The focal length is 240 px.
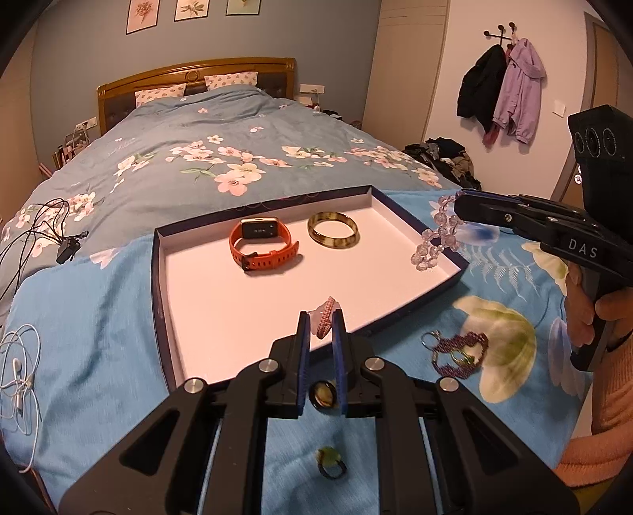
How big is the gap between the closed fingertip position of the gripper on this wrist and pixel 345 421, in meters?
0.082

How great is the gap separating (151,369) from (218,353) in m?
0.060

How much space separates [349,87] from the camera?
6.903ft

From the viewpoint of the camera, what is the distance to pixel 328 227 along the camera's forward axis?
0.305m

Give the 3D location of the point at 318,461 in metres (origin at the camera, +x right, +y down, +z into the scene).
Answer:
(-0.001, 0.129, 0.113)

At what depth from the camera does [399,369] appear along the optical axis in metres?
0.074

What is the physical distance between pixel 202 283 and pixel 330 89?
8.262 ft

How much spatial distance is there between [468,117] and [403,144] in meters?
0.792

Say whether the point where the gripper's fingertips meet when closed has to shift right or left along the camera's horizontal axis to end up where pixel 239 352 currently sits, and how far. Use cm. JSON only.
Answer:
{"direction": "left", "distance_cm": 6.1}

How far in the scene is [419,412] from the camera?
62 millimetres

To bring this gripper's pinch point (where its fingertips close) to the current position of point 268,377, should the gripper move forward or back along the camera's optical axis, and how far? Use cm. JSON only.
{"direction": "back", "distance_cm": 5.9}

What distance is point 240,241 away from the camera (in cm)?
26.5

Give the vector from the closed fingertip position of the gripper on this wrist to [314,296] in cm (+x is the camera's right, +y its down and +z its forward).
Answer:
(-0.4, 0.2, 9.1)

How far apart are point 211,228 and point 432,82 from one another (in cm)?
212.4

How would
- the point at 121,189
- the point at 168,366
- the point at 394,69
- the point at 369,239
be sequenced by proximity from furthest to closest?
the point at 394,69
the point at 121,189
the point at 369,239
the point at 168,366

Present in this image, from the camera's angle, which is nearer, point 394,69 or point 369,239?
point 369,239

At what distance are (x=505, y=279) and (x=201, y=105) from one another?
1.837m

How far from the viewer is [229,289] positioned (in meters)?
0.214

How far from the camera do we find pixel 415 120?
1.794 meters

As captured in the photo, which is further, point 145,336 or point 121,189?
point 121,189

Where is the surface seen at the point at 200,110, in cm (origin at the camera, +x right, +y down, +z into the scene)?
(-79.3, -96.8, 128.0)

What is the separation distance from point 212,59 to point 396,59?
5.472 ft

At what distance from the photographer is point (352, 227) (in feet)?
1.001

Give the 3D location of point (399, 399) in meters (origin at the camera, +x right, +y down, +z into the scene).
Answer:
(0.024, 0.043, 0.061)

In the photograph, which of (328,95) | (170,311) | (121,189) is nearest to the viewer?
(170,311)

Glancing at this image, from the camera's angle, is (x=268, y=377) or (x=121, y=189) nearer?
(x=268, y=377)

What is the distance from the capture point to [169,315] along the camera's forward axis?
0.180 m
